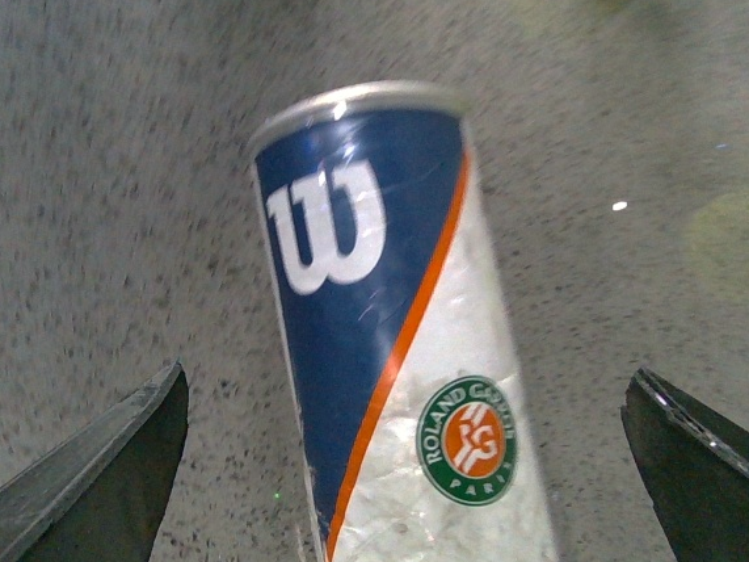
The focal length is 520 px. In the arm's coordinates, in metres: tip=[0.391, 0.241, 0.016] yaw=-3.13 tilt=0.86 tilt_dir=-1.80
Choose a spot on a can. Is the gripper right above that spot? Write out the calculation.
Can: pixel (424, 481)
Where the gripper would land: (365, 387)
Gap right in the picture ≈ 0.015 m
Gap up in the picture ≈ -0.020 m
Picture right, in the arm's axes = (cos(yaw), sin(yaw)) = (cos(-3.13), sin(-3.13)) = (-1.000, -0.012)
Picture up, in the arm's axes = (-sin(yaw), cos(yaw)) = (0.012, -1.000)
Move = gap right × picture right + gap up × picture up = 0.015 × (-1.000, -0.012) + (-0.020) × (0.012, -1.000) = (-0.015, 0.020) m
New position = tip + move = (0.391, 0.241) + (-0.015, 0.020) = (0.376, 0.261) m
Distance to move = √((-0.015)² + 0.020²) = 0.025 m
Lined up (within 0.02 m)? 0.025 ≥ 0.02, so no
